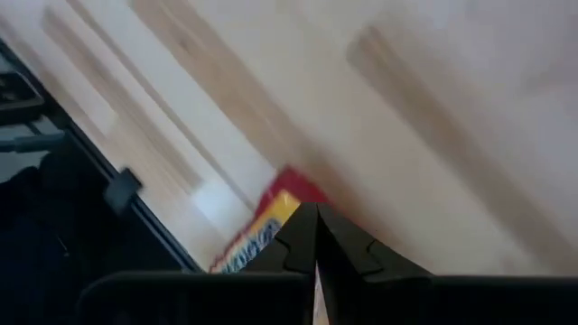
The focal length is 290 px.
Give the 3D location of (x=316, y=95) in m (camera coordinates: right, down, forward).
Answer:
(0.018, -0.044, 0.189)

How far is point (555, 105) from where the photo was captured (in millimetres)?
143

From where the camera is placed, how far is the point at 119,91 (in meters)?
0.258

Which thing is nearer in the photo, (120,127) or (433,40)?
(433,40)

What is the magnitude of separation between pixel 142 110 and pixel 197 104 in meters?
0.062

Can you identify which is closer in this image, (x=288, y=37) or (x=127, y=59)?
(x=288, y=37)

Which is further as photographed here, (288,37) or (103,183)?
(103,183)

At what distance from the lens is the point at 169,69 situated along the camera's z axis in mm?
229

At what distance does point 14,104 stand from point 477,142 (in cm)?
37.5

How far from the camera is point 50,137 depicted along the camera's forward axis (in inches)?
12.46

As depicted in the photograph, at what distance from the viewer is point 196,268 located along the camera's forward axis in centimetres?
28.9

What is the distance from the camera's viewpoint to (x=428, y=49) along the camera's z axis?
157mm

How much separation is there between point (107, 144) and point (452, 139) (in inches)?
11.73

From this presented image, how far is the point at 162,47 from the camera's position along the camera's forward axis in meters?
0.225

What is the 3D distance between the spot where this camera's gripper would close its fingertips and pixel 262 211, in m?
0.093

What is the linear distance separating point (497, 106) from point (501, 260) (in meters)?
0.093

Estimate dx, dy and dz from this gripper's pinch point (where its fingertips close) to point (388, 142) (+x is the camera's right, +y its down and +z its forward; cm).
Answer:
(5.1, -3.2, 7.1)

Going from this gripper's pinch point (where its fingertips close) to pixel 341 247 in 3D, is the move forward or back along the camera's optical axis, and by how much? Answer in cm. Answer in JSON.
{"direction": "back", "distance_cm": 4.0}

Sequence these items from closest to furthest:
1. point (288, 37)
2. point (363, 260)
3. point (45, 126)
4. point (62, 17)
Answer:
1. point (363, 260)
2. point (288, 37)
3. point (62, 17)
4. point (45, 126)

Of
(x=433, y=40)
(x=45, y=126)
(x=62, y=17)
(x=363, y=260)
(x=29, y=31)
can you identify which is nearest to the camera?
(x=363, y=260)

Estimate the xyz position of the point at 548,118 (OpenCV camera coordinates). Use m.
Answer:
(0.130, -0.023, 0.146)

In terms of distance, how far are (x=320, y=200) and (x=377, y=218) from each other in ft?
0.134

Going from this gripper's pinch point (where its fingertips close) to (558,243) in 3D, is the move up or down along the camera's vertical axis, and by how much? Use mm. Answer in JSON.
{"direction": "down", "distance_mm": 25}

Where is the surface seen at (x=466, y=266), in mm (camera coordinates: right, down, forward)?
(113, 65, 185)

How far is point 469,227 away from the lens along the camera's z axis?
0.177 meters

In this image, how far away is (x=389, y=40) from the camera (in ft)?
0.534

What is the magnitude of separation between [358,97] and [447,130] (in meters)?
0.054
